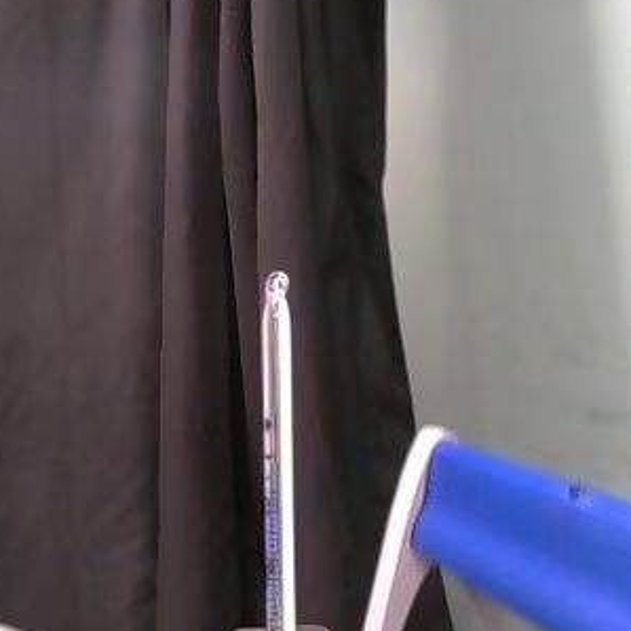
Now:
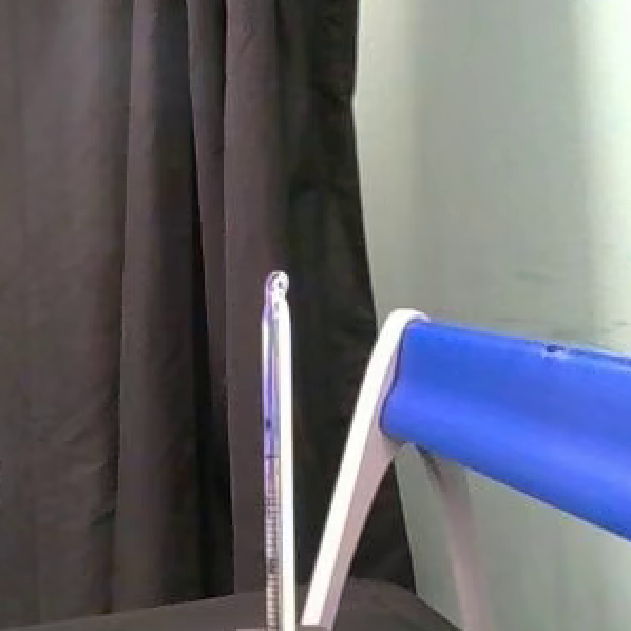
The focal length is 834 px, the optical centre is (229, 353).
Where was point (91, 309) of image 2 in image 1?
[132, 390]
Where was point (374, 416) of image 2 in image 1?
[406, 532]
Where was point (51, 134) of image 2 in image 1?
[91, 221]
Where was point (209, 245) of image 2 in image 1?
[245, 331]
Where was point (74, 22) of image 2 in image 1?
[112, 114]
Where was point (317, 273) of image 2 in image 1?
[352, 354]
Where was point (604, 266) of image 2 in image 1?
out of view
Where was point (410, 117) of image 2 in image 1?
[441, 193]
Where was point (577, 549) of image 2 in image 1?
out of view
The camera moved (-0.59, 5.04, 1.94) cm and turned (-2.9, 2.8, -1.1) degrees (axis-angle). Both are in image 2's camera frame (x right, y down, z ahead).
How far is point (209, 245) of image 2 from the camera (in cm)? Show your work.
Same point in image 1: (245, 331)
Lens distortion: small
Without the rotation = (245, 331) rotated by (2.9, -2.8, 1.1) degrees = (205, 289)
Shift in y = 289 − 245 = 44 px
Pixels from centre = 289 − 353 = -64 px
Depth = (focal length × move down − pixels from centre × move ahead) ÷ shift = (834 × 5.04 − (-64) × 1.94) ÷ 44 = (4203.36 − (-124.16)) ÷ 44 = 4327.52 ÷ 44 = 98.4 cm
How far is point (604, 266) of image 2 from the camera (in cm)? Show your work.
Same point in image 1: out of view, so can't triangulate
Estimated depth ≈ 85.0 cm
